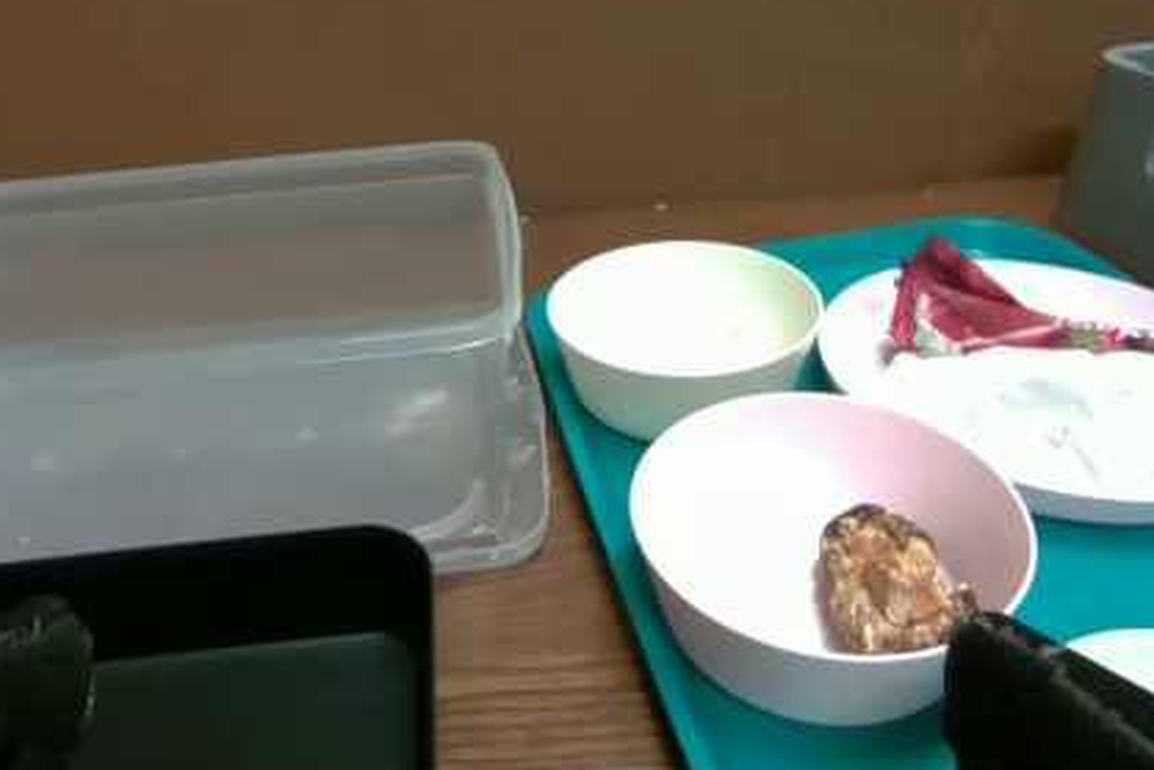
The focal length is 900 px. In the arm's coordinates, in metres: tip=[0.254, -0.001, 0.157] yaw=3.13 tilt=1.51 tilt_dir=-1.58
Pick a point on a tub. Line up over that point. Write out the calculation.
Tub: at (106, 369)
Where the gripper would land: below the image
Offset right in the image: about -0.132 m
Offset up in the image: about 0.171 m
Image right, in the arm's axes = (cos(yaw), sin(yaw)) = (cos(3.13), sin(3.13)) = (-1.000, 0.012)
Image up, in the arm's axes = (-sin(yaw), cos(yaw)) = (-0.012, -1.000)
Move = offset right * image right + offset up * image up = -0.132 * (-1.000, 0.012) + 0.171 * (-0.012, -1.000) = (0.130, -0.173) m
Target = tip + move = (0.254, -0.001) + (0.130, -0.173) = (0.384, -0.174) m
Length of the move = sqrt(0.130^2 + (-0.173)^2) = 0.216 m
Lined up before moving (within 0.02 m)? 0.216 >= 0.02, so no
